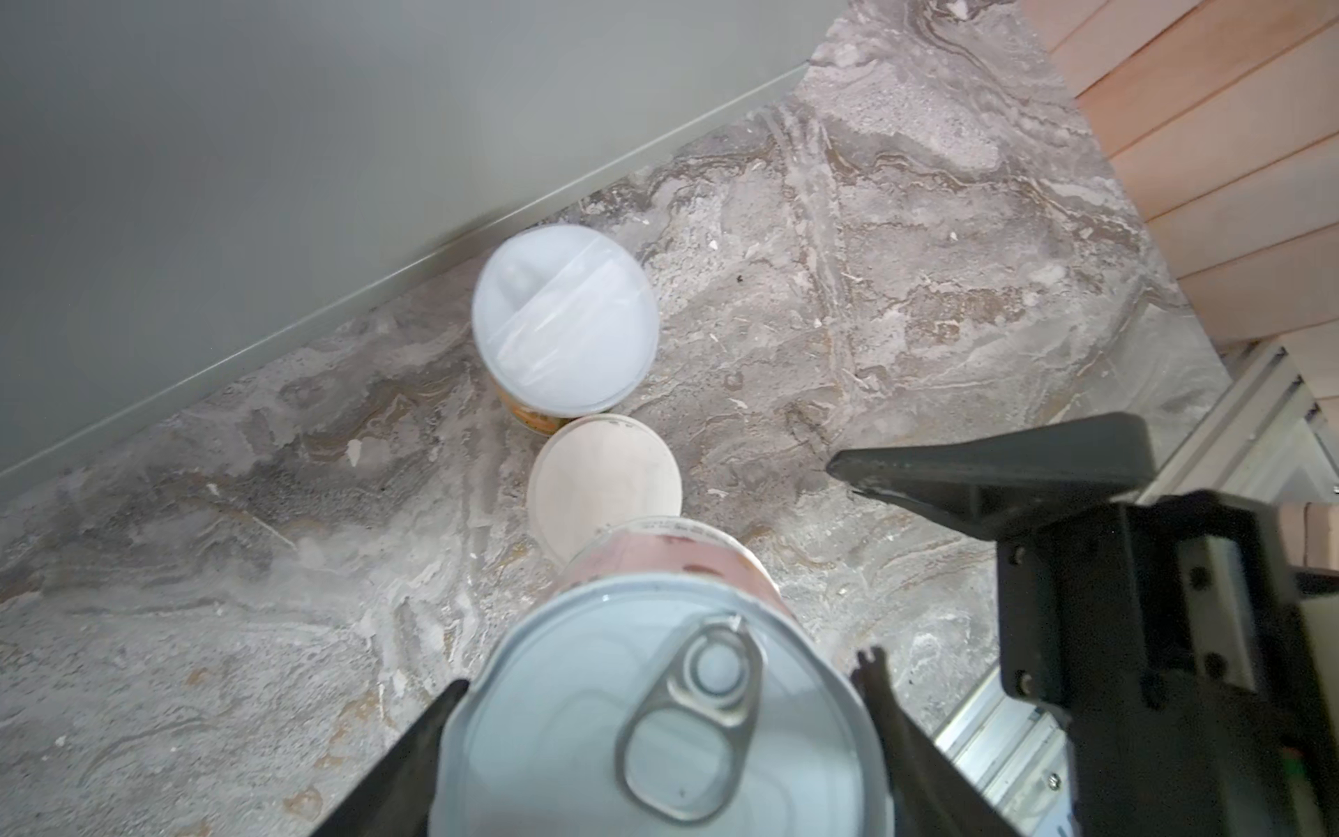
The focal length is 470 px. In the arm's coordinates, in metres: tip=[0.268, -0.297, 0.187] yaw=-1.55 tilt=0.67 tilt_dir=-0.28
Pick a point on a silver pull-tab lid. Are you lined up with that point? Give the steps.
Silver pull-tab lid: pixel (666, 723)
Where the gripper would land if it went straight down: (651, 703)
Offset right in the image ~ -0.002 m
Offset up in the image ~ 0.003 m
Image right, in the arm's axes = (cos(yaw), sin(yaw)) = (cos(-1.55), sin(-1.55)) = (0.021, -1.000)
Image up, in the arm's axes = (-sin(yaw), cos(yaw)) = (1.000, 0.021)
Move = offset right * image right + offset up * image up = -0.002 * (0.021, -1.000) + 0.003 * (1.000, 0.021) = (0.003, 0.002) m
Goal = tip + move = (0.268, -0.297) + (0.003, 0.002) = (0.271, -0.295) m
Distance to move = sqrt(0.003**2 + 0.002**2) = 0.004 m
Lined up (within 0.02 m)? 0.004 < 0.02, so yes
